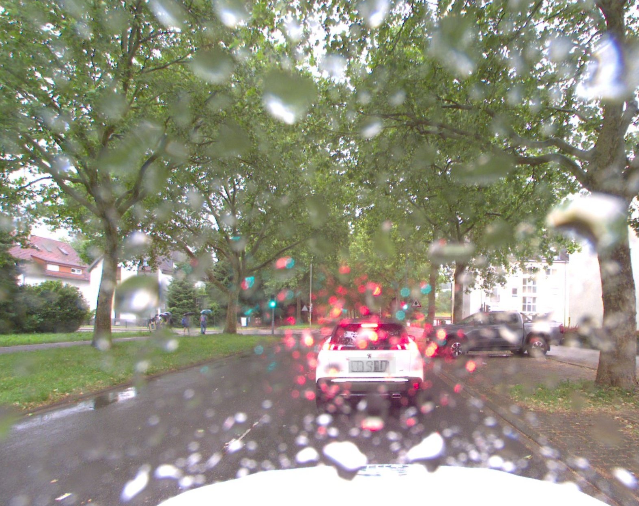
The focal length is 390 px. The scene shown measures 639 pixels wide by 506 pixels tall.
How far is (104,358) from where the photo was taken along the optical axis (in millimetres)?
12744

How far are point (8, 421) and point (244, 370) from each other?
5729 mm

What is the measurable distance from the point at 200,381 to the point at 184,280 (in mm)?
44563

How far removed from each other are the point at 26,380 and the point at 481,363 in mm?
11809

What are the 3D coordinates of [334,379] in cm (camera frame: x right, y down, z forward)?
(26, 192, 585)

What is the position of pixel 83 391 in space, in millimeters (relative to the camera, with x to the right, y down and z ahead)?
(-4620, 2755, 8183)

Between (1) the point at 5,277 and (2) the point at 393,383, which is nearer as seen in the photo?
(2) the point at 393,383

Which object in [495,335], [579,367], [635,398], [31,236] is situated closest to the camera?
[635,398]

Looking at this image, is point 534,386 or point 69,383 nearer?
point 534,386

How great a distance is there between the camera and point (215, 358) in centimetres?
1458

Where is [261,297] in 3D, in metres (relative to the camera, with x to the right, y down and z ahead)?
(-9.54, 7.77, 69.01)

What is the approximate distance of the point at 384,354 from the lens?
5.82 m

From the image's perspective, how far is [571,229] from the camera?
13.2m

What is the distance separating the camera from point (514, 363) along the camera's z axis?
39.8 ft

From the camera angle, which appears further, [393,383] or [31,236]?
[31,236]

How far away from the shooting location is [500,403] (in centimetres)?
614

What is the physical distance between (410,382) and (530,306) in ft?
182

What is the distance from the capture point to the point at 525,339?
1389 centimetres

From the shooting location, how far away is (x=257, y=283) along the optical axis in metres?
67.6

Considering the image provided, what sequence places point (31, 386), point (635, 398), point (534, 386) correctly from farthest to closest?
point (31, 386), point (534, 386), point (635, 398)

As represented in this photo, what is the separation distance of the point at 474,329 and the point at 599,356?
7.71m

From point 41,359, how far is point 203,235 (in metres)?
19.2

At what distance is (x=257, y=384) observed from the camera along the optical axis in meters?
9.03
